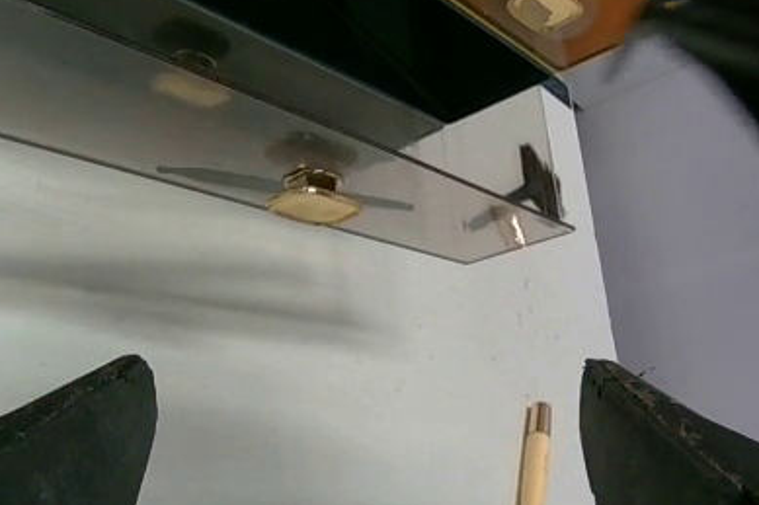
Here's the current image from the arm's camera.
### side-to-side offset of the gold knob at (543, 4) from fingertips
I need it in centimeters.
right by 7.3 centimeters

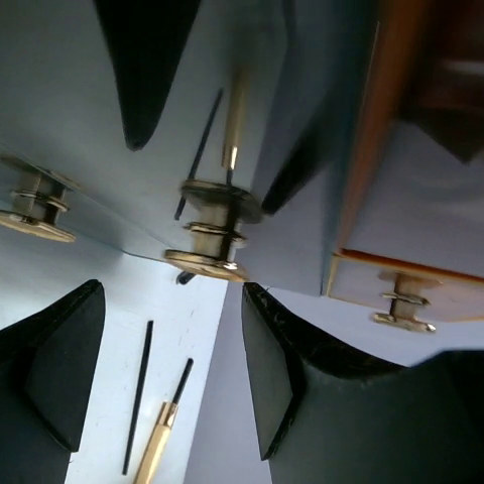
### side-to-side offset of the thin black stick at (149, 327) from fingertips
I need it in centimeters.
left by 3.3 centimeters

